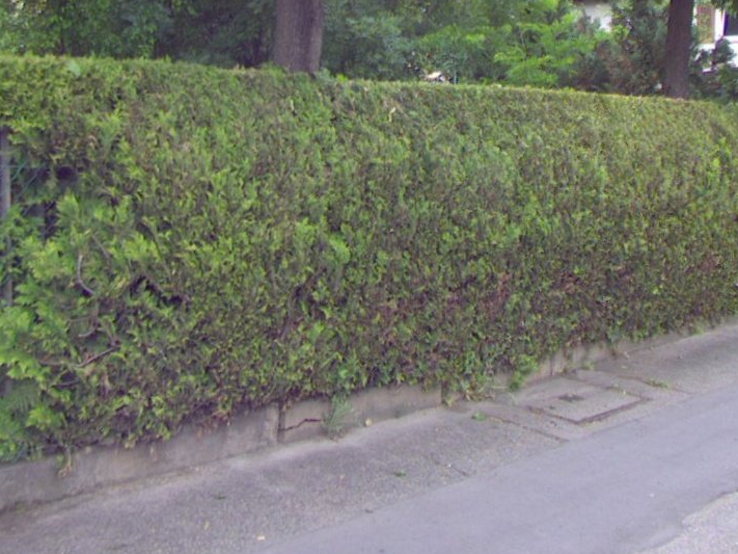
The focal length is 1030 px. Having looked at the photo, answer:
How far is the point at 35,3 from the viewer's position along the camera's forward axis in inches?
502

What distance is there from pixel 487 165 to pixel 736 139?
121 inches

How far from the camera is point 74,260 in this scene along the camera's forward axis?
11.7 feet

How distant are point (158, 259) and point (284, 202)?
679 millimetres

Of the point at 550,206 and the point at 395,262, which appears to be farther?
the point at 550,206

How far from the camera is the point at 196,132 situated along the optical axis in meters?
3.91

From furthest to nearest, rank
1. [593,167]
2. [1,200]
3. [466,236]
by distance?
[593,167] → [466,236] → [1,200]

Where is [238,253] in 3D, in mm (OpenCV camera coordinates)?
(-524, -88, 4086)

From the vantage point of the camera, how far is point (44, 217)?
12.0ft

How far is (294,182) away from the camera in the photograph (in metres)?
4.30

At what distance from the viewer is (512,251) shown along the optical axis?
18.4ft

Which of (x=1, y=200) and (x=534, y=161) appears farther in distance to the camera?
(x=534, y=161)

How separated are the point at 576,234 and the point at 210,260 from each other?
108 inches

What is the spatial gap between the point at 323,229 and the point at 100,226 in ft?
3.65

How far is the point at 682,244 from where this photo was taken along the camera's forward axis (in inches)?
278

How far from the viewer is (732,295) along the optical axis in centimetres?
809

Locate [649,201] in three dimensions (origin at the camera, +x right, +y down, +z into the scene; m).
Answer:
(1.71, -0.46, 6.65)

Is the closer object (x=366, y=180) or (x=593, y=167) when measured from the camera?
(x=366, y=180)

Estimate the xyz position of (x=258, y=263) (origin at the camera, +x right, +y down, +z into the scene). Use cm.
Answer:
(-45, -5, 417)

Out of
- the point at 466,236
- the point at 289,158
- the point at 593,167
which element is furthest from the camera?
the point at 593,167

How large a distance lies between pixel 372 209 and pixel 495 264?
1077 mm

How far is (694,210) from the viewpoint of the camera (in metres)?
7.16

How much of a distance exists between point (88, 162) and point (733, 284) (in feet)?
18.7
